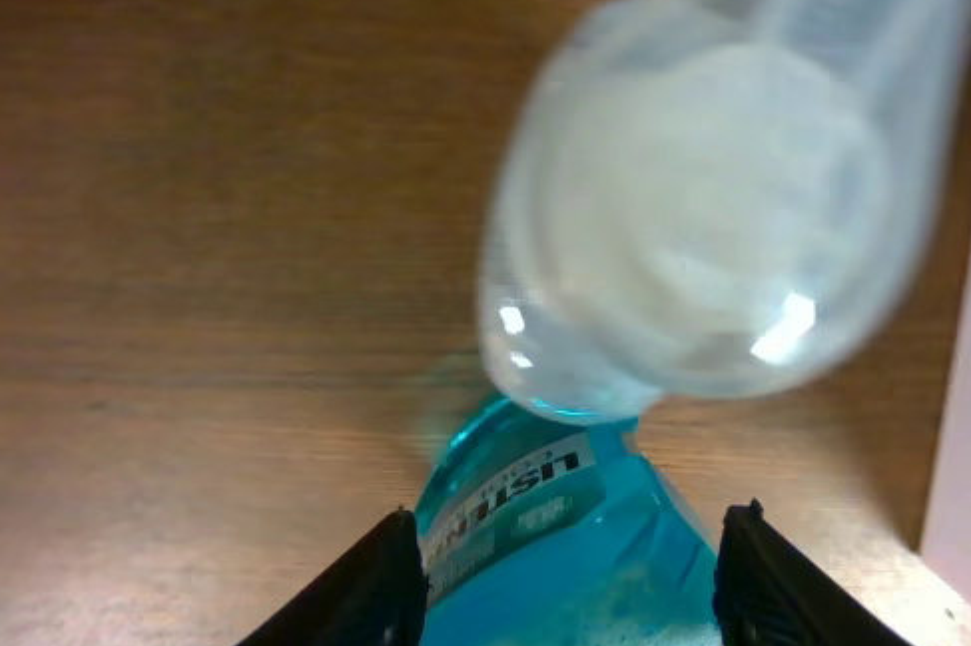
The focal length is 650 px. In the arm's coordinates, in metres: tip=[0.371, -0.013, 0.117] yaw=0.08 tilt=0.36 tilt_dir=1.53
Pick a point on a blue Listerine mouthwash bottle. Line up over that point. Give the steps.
Blue Listerine mouthwash bottle: at (567, 553)
Going straight down, the gripper lands at: (569, 543)
Error right in the image: about 0.000 m
Error up in the image: about 0.000 m
Image right, in the arm's axes = (cos(yaw), sin(yaw)) = (cos(0.08), sin(0.08)) = (0.997, 0.080)
Image up, in the arm's axes = (-sin(yaw), cos(yaw)) = (-0.080, 0.997)
Move = error right * image right + error up * image up = 0.000 * (0.997, 0.080) + 0.000 * (-0.080, 0.997) = (0.000, 0.000) m
Target = tip + move = (0.371, -0.013) + (0.000, 0.000) = (0.371, -0.013) m
Distance to move = sqrt(0.000^2 + 0.000^2) = 0.000 m
Lined up before the move (within 0.02 m)? 0.000 < 0.02, so yes
